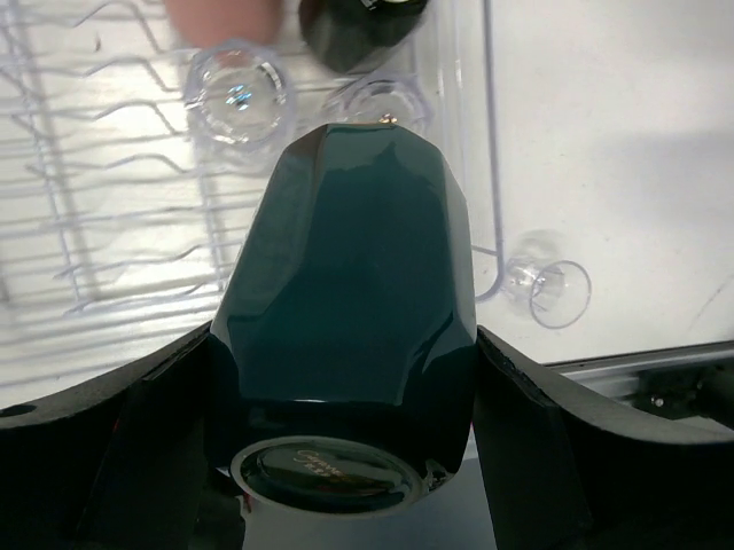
> Which one is less deep in the scene, the spot at pixel (725, 392) or the spot at pixel (569, 456)? Use a full sentence.
When the spot at pixel (725, 392) and the spot at pixel (569, 456) are compared by distance to the camera, the closer is the spot at pixel (569, 456).
> What is the Euclidean distance between the spot at pixel (352, 432) and the spot at pixel (725, 392)? Use a full sentence.
The 3D distance between the spot at pixel (352, 432) and the spot at pixel (725, 392) comes to 23.8 inches.
> How far away does the spot at pixel (645, 440) sit from the point where this was shot? Use a full sentence.
Measured from the camera, the spot at pixel (645, 440) is 2.2 inches away.
